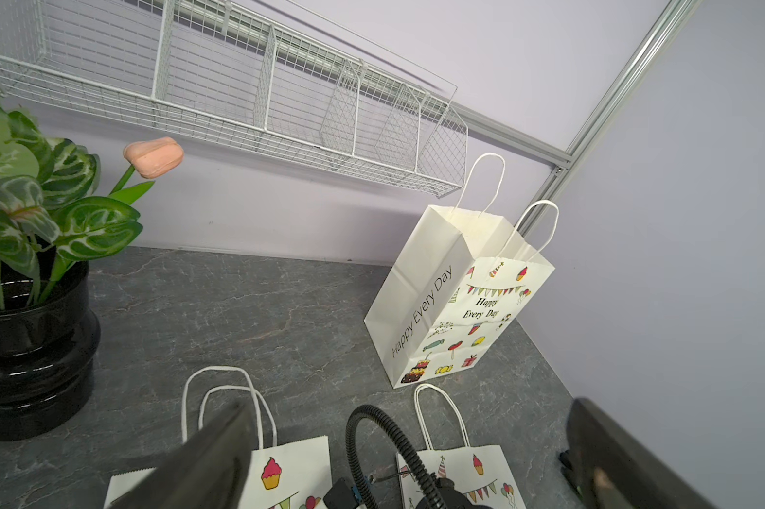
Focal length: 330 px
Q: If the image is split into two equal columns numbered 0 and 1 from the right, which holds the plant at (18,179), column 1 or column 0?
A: column 1
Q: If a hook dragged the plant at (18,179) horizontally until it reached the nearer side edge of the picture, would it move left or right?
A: left
